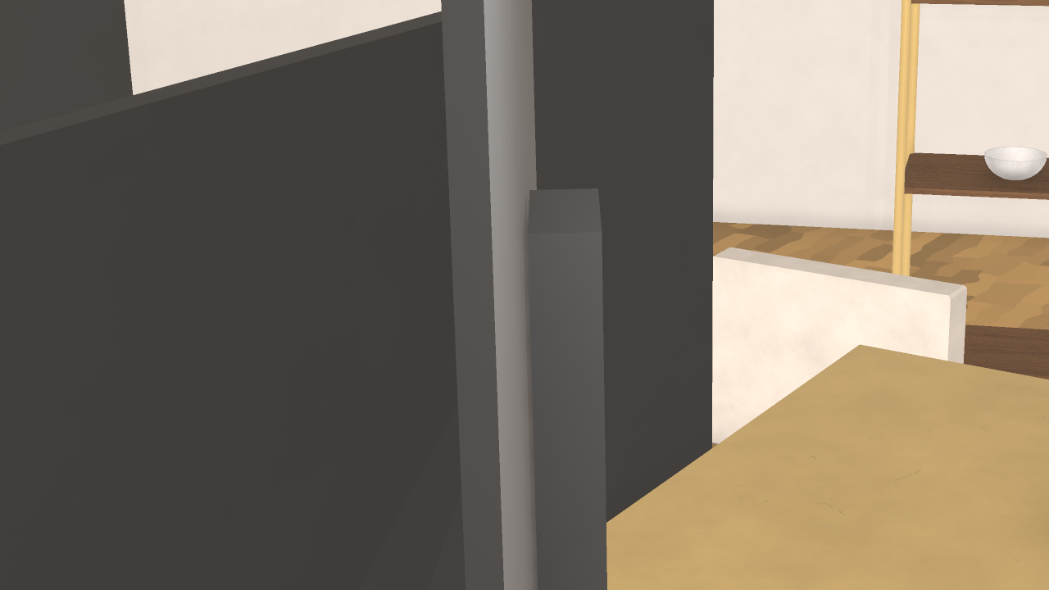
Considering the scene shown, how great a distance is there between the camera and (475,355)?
0.380 m

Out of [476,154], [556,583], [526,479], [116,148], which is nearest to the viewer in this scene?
[476,154]

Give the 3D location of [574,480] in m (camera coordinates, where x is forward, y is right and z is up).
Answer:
(0.671, 0.017, -0.065)

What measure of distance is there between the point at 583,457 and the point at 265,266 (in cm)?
35.9

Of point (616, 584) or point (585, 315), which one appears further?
point (616, 584)

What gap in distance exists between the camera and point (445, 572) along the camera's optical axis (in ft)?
3.836

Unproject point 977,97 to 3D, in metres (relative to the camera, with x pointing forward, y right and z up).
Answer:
(3.688, 0.878, 0.384)

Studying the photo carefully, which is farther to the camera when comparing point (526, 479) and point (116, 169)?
point (116, 169)

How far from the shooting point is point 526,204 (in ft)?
2.318

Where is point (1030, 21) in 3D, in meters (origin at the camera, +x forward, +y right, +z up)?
(3.617, 0.962, 0.520)

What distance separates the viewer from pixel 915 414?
121.1 cm

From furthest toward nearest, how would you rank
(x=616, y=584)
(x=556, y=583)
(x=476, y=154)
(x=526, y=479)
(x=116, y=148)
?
1. (x=616, y=584)
2. (x=116, y=148)
3. (x=556, y=583)
4. (x=526, y=479)
5. (x=476, y=154)

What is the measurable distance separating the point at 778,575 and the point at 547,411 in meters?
0.381

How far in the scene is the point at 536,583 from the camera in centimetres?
73.7

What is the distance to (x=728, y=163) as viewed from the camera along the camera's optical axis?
385.9 cm

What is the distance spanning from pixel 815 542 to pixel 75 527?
398mm

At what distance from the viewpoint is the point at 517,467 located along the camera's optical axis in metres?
0.514

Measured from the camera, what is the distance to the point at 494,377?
381mm

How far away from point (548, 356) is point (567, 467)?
4.2cm

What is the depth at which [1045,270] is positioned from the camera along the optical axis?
3.544 meters

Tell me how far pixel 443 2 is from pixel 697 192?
1.014 meters

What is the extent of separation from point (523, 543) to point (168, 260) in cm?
41.6
